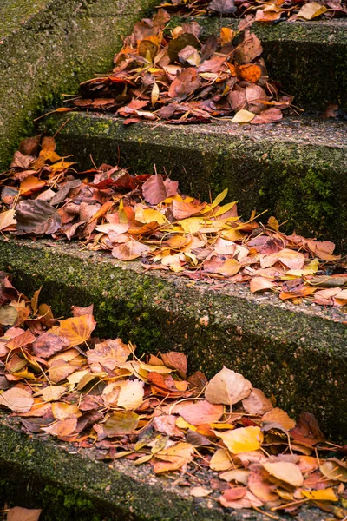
the orange leaf near (77, 329) - width: 0.06 meters
the dry leaf near (242, 439) max extent: 0.07 meters
the fallen leaf near (227, 387) range from camera: 1.27 meters
width across the fallen leaf near (227, 387): 0.07 meters
depth at the dry leaf near (242, 439): 1.20 meters
the orange leaf near (77, 329) depth estimate: 1.41 meters
